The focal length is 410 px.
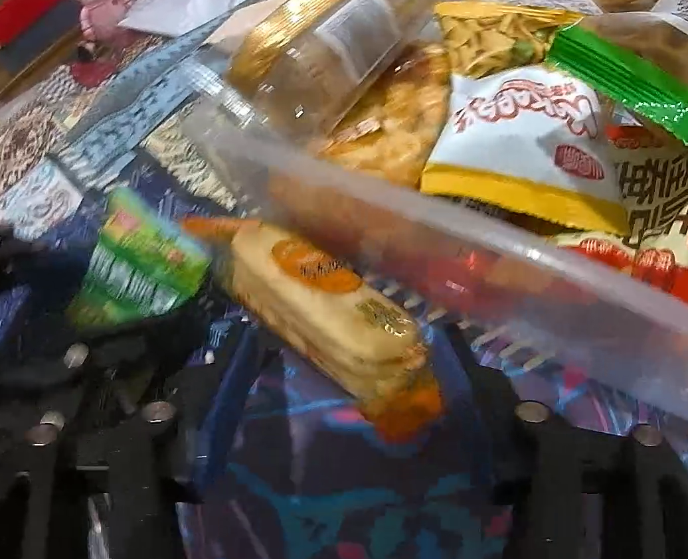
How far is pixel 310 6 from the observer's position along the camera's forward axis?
10.0cm

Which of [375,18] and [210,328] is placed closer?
[375,18]

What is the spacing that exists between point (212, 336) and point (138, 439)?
3.27 inches

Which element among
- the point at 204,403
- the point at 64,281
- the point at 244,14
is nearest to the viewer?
the point at 204,403

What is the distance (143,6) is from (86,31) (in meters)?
0.154

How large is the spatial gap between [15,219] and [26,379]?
23.4 centimetres

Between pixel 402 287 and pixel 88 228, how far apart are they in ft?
0.541

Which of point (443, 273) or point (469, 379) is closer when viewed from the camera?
point (469, 379)

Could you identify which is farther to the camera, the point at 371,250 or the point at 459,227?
the point at 371,250

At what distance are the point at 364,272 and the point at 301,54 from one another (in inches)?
3.29

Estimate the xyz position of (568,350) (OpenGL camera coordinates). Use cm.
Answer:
(6.9, -2.3, -11.2)

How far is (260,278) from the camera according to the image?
129 millimetres

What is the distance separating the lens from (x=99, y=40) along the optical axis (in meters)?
0.688

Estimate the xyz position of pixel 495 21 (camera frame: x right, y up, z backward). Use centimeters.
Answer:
(5.1, 8.4, -11.0)

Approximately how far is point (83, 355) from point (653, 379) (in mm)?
169

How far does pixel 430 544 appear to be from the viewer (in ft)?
0.338

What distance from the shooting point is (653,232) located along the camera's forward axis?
0.088 m

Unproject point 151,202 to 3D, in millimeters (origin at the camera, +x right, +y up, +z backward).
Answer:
(-106, 40, -206)

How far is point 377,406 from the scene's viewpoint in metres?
0.114

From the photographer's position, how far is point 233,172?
129mm

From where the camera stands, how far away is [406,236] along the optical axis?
0.103 metres

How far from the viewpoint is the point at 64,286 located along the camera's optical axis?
0.144 meters

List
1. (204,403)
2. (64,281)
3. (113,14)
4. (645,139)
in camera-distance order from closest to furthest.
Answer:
(204,403)
(645,139)
(64,281)
(113,14)
